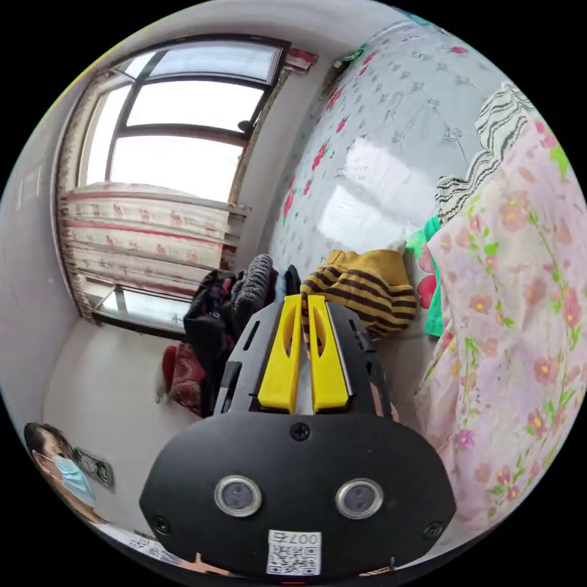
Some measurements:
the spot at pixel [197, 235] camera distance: 1.64 meters
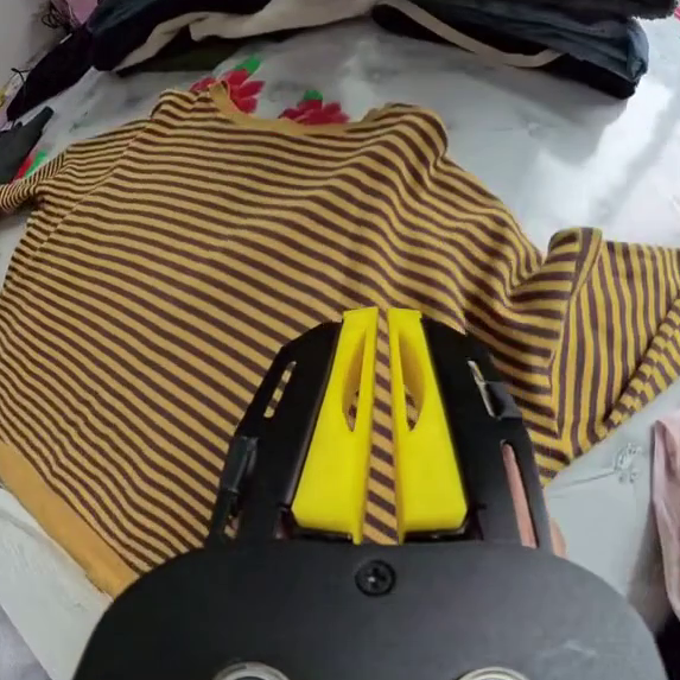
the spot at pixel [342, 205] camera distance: 0.25 meters
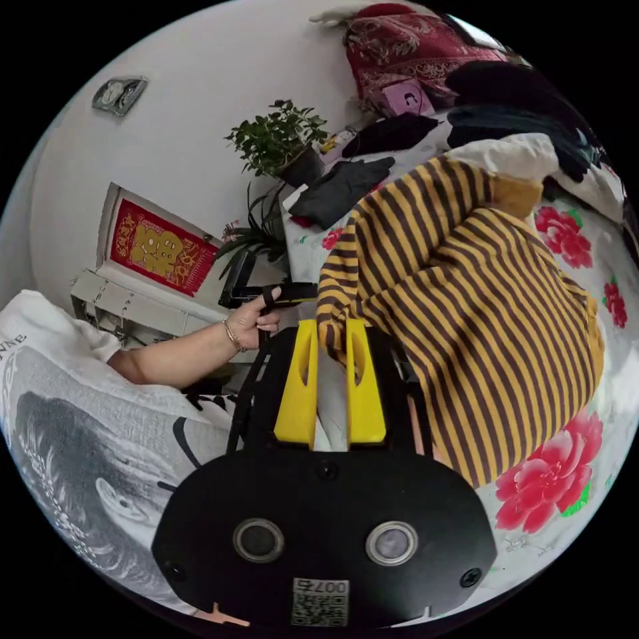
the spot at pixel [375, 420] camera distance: 0.06 meters
